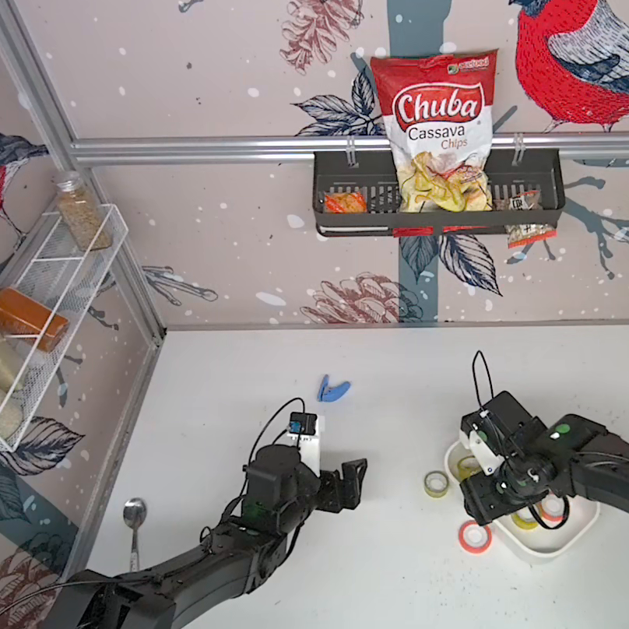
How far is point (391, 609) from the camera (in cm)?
85.1
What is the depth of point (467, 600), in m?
0.861
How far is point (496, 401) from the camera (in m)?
0.690
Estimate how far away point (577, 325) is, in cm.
125.8
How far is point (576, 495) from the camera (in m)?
0.597
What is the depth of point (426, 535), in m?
0.927
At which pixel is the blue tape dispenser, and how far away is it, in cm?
(328, 392), 109.2 cm
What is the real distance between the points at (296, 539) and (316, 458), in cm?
11.7
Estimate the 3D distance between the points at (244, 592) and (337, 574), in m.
0.275
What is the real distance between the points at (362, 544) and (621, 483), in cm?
48.6
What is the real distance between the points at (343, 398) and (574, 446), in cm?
58.9
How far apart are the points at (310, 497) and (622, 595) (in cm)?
50.4
